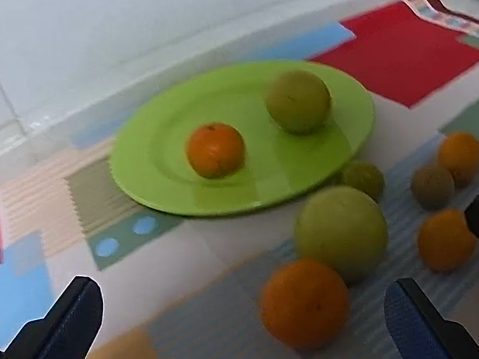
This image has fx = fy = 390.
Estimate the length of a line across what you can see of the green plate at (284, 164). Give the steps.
Actual size: about 21.3 cm
Opposite edges: (112, 170), (373, 105)
Apparent size = sqrt((373 - 112)^2 + (170 - 105)^2) = 269 px
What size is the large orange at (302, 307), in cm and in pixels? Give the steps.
Actual size: about 3.9 cm
Opposite edges: (280, 341), (330, 267)
Apparent size = sqrt((330 - 280)^2 + (341 - 267)^2) = 89 px
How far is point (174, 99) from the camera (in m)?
0.38
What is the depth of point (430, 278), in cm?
18.1
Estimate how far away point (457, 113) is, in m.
0.29
